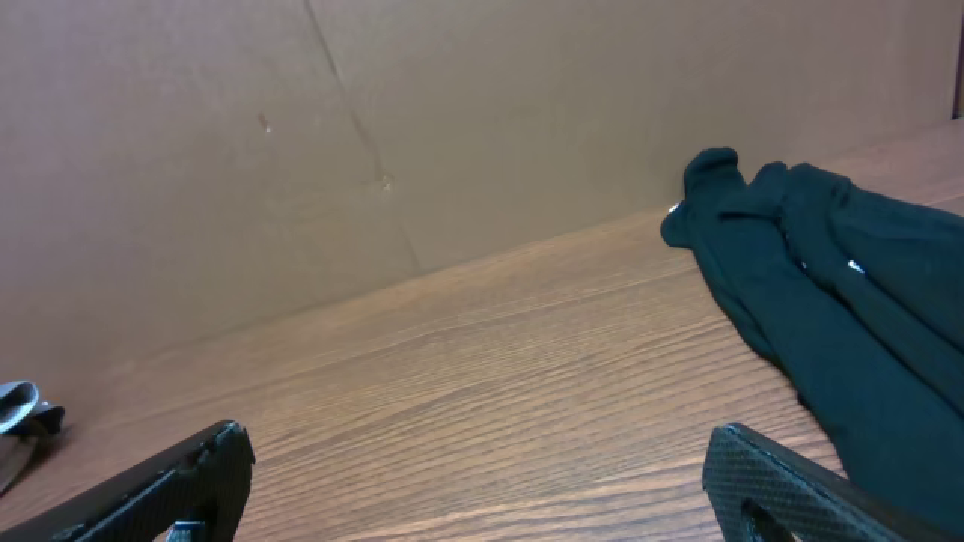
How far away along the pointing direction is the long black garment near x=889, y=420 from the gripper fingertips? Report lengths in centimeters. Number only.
12.6
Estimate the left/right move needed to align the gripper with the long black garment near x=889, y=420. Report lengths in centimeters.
21.3 right
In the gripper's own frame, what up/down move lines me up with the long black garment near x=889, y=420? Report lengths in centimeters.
10.5 down
